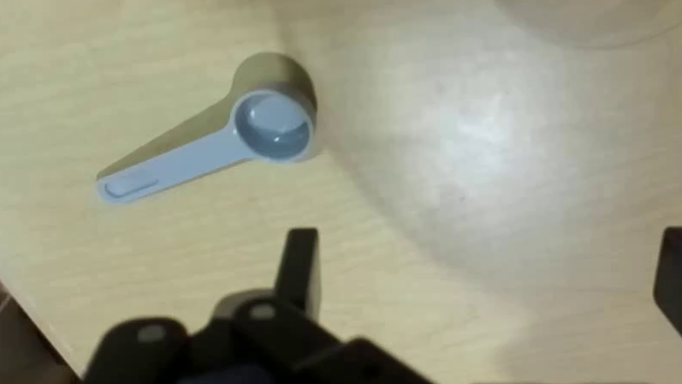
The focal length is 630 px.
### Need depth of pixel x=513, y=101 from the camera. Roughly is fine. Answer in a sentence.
The distance from the camera to pixel x=513, y=101 is 30 cm.

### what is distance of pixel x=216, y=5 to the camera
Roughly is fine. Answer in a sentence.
From the lens, pixel x=216, y=5 is about 30 cm away.

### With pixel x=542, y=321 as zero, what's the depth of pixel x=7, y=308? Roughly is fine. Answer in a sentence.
Subtracting the depth of pixel x=542, y=321 from that of pixel x=7, y=308 gives 110 cm.

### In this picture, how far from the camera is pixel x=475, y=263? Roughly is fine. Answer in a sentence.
The camera sees pixel x=475, y=263 at a depth of 37 cm.

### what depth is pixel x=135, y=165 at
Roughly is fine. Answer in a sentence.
The camera's distance to pixel x=135, y=165 comes out to 35 cm.

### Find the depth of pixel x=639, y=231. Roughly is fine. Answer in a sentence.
Seen from the camera, pixel x=639, y=231 lies at a depth of 34 cm.

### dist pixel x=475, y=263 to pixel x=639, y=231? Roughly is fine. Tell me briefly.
Straight-line distance, pixel x=475, y=263 to pixel x=639, y=231: 9 cm.

